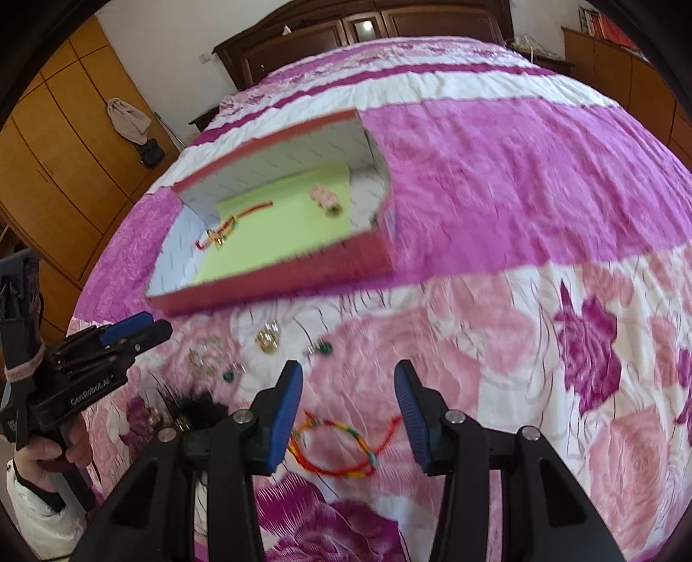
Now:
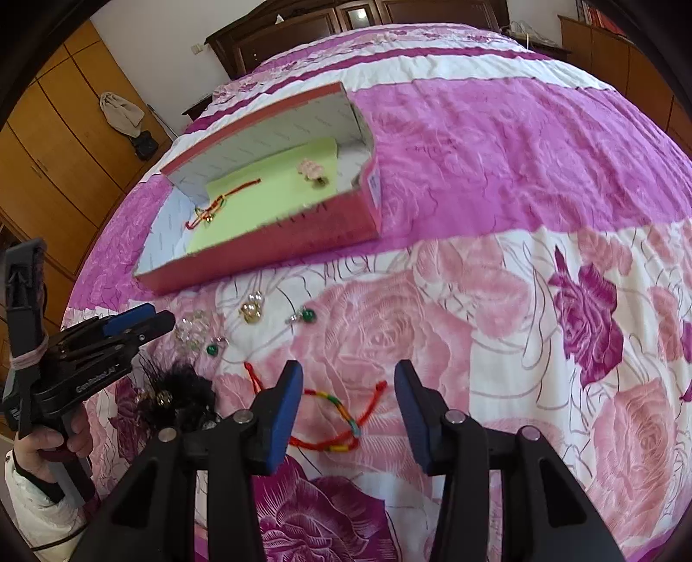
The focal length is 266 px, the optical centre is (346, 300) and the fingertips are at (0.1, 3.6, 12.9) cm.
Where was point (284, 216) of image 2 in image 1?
[303, 253]
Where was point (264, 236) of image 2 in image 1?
[283, 270]
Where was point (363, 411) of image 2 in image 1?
[380, 442]
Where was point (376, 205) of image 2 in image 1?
[392, 241]
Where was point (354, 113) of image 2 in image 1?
[367, 140]
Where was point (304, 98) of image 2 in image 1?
[318, 124]
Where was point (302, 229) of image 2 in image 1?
[320, 264]
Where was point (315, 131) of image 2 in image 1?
[328, 155]
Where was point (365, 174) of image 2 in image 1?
[383, 212]
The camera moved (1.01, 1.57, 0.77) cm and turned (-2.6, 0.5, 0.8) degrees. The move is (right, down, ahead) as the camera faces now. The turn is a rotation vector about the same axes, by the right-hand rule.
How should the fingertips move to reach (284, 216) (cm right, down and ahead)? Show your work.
Match in image 1: (303, 253)
Lens distortion: too large to triangulate
Depth ≈ 16.7 cm
Right of the camera ≈ -4.1 cm
Down from the camera ≈ -5.6 cm
From the fingertips = (right, down, depth) - fingertips = (-4.1, -5.6, 16.7) - (0.1, 3.6, 12.9) = (-4.2, -9.2, 3.8) cm
Between the fingers? no
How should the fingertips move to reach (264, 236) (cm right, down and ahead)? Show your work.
Match in image 1: (283, 270)
Lens distortion: too large to triangulate
Depth ≈ 18.0 cm
Right of the camera ≈ -5.8 cm
Down from the camera ≈ -4.6 cm
From the fingertips = (right, down, depth) - fingertips = (-5.8, -4.6, 18.0) - (0.1, 3.6, 12.9) = (-5.9, -8.2, 5.1) cm
Between the fingers? no
